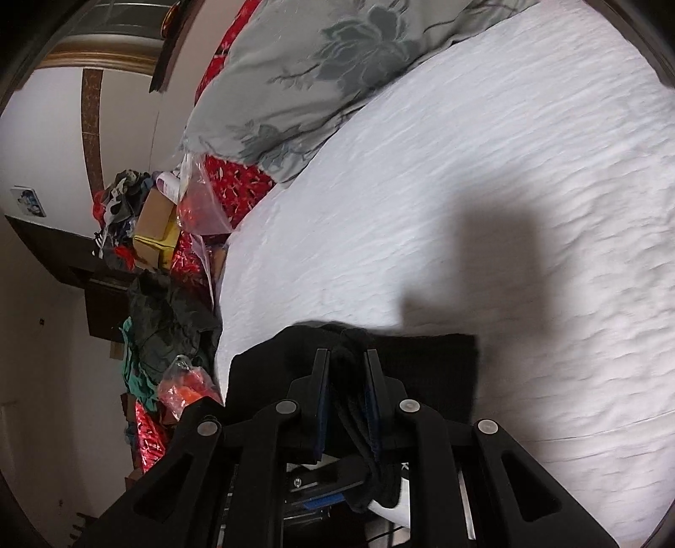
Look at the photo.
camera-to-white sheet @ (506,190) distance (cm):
15.8
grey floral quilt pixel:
(321,72)
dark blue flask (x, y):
Dark blue flask not found.
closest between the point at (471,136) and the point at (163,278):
point at (471,136)
